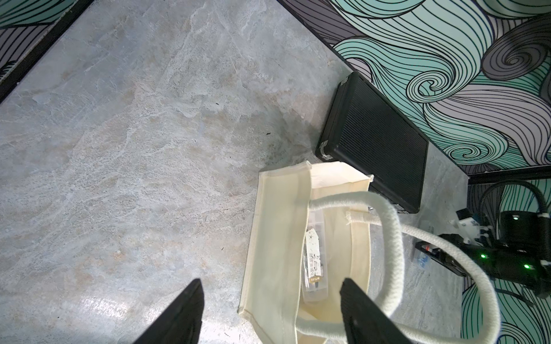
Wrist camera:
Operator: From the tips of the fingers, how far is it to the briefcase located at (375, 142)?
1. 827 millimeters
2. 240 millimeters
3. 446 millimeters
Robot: 3. 446 millimeters
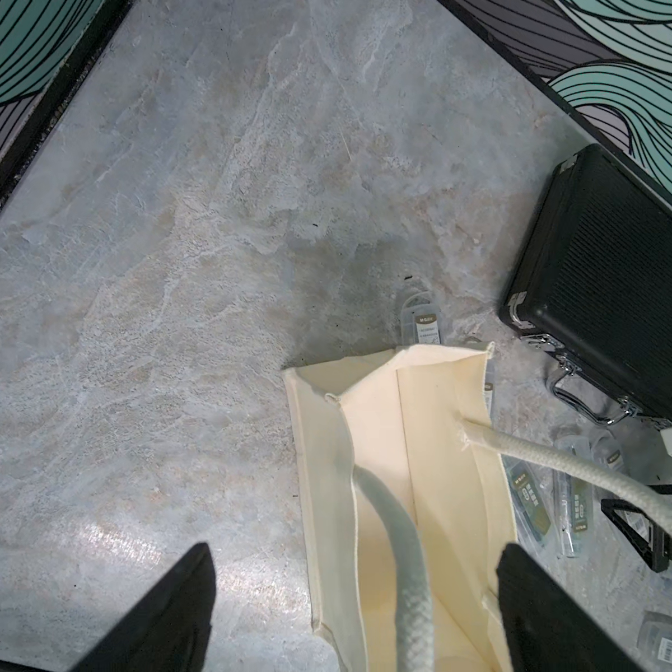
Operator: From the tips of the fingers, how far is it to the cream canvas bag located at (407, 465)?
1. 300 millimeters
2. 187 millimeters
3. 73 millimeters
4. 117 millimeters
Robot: 1. 300 millimeters
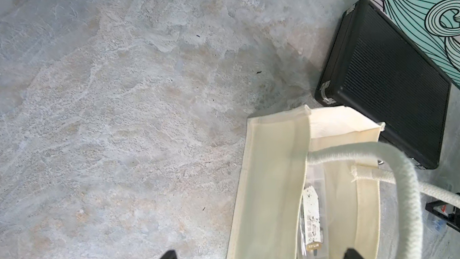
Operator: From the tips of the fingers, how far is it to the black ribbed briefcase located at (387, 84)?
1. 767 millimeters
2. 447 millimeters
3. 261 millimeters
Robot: 2. 447 millimeters
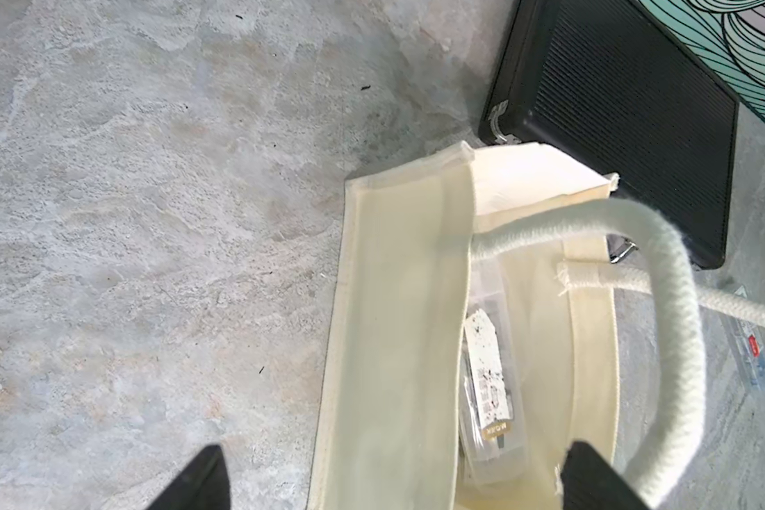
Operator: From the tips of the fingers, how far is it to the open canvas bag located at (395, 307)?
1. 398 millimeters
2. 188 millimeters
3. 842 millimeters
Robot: 2. 188 millimeters
